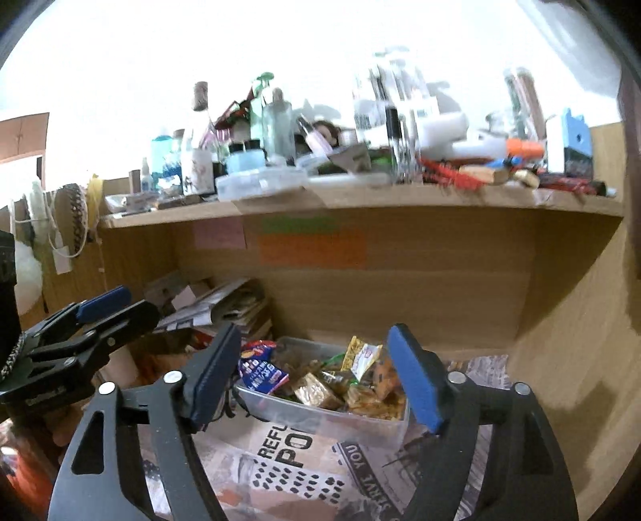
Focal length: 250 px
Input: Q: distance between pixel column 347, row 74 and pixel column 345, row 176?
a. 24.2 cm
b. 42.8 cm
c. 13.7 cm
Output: a.
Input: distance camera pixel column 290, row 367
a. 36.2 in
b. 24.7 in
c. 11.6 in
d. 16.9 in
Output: d.
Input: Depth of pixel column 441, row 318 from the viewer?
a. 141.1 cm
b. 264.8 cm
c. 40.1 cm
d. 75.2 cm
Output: c.
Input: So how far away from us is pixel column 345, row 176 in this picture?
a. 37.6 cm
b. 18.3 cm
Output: b.
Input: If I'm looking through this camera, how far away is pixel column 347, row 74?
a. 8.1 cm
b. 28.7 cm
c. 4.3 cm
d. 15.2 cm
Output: b.
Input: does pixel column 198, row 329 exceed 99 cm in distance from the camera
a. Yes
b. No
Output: b.
